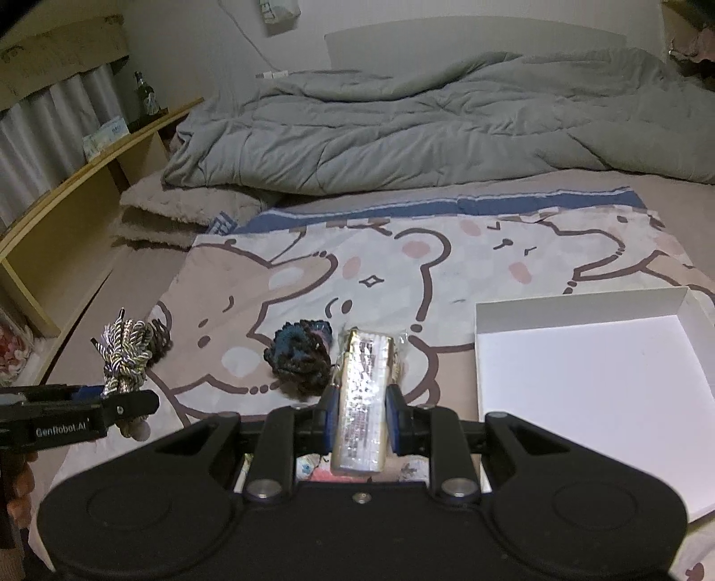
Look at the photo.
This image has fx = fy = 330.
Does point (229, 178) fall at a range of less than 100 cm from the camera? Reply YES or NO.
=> YES.
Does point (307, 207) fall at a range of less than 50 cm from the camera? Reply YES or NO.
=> NO.
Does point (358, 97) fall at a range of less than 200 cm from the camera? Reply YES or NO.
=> YES.
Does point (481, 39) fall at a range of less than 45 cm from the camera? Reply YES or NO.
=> NO.
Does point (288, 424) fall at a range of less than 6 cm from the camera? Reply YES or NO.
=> NO.
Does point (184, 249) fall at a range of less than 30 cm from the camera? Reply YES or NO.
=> NO.
